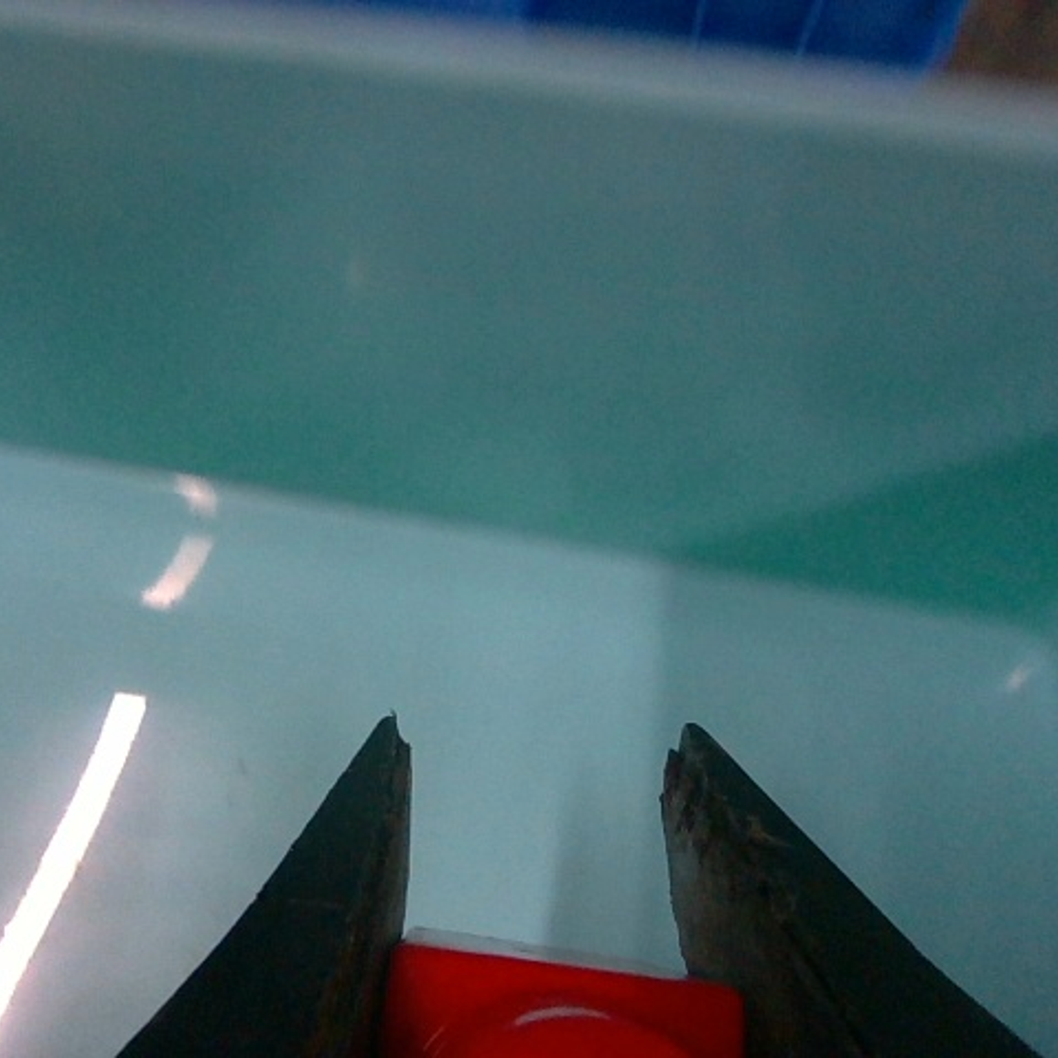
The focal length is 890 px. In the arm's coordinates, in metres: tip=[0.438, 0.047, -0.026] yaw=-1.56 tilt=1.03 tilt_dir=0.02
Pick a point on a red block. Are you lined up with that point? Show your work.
Red block: pixel (565, 1010)
Where the gripper would land if lowered straight down: (511, 844)
Offset right in the image ≈ 0.001 m
Offset up in the image ≈ -0.027 m
Image right, in the arm's axes = (cos(yaw), sin(yaw)) = (cos(-1.56), sin(-1.56)) = (0.011, -1.000)
Image up, in the arm's axes = (-sin(yaw), cos(yaw)) = (1.000, 0.011)
Move = offset right · image right + offset up · image up = 0.001 · (0.011, -1.000) + (-0.027) · (1.000, 0.011) = (-0.027, -0.001) m
Goal = tip + move = (0.438, 0.047) + (-0.027, -0.001) = (0.411, 0.046) m
Length of the move = √((-0.027)² + (-0.001)²) = 0.027 m
Lined up (within 0.02 m)? 0.027 ≥ 0.02, so no
